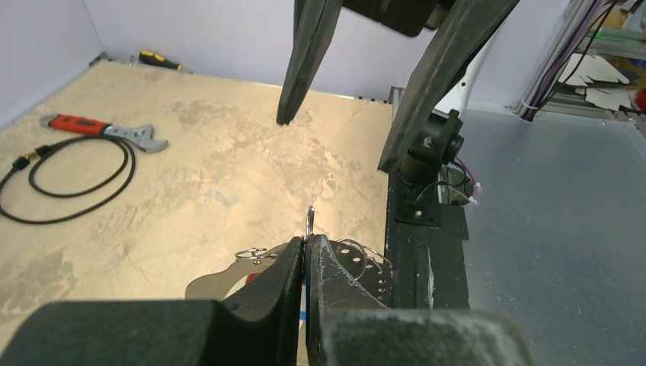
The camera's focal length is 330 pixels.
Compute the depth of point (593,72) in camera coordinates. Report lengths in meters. ~0.85 meters.
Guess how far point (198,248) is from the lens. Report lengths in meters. ~0.45 meters.
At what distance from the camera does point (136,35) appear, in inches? ~31 inches.
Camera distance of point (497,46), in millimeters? ~660 millimeters.
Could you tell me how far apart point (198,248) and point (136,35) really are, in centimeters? ~63 centimeters.
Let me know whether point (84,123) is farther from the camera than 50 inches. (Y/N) N.
